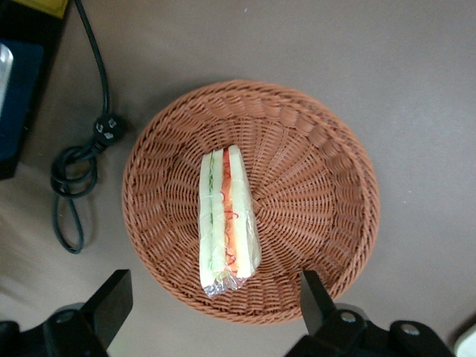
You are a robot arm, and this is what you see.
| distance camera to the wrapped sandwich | 0.277 m |
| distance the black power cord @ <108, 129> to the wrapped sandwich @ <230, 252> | 0.222 m |
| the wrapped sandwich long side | 0.152 m |
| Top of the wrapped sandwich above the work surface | 0.127 m |
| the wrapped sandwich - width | 0.058 m |
